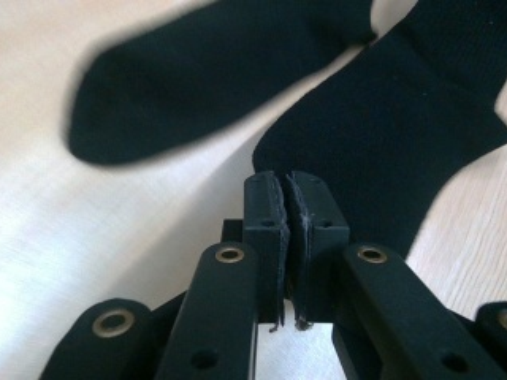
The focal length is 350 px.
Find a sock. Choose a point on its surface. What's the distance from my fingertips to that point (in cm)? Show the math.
Where the fingertips would meet: pixel (278, 213), depth ≈ 11.4 cm
Sock: pixel (396, 122), depth ≈ 18.2 cm
Forward = object depth - fingertip depth = 18.2 - 11.4 = 6.8 cm
Right of the fingertips ≈ 6.9 cm
Down from the fingertips ≈ -4.3 cm
Straight-line distance = sqrt(forward^2 + right^2 + down^2) = sqrt(6.8^2 + 6.9^2 + (-4.3)^2) = 10.6 cm
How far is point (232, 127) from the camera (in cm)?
16.6
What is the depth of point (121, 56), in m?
0.167
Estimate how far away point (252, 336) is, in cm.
5.5
